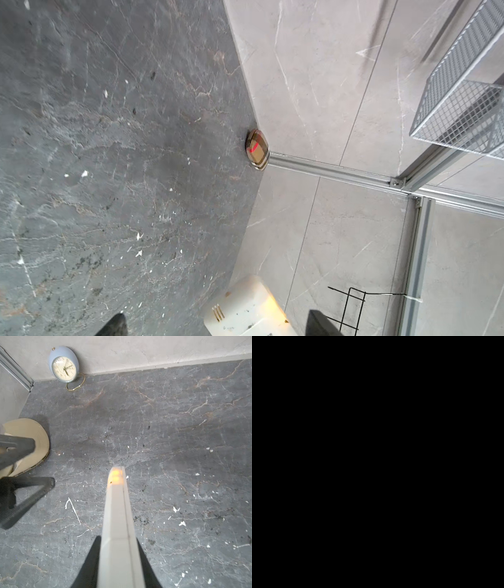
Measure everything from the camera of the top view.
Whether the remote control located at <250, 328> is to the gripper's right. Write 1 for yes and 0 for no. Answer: 1
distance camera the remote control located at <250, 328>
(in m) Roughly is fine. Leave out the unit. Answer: 0.17
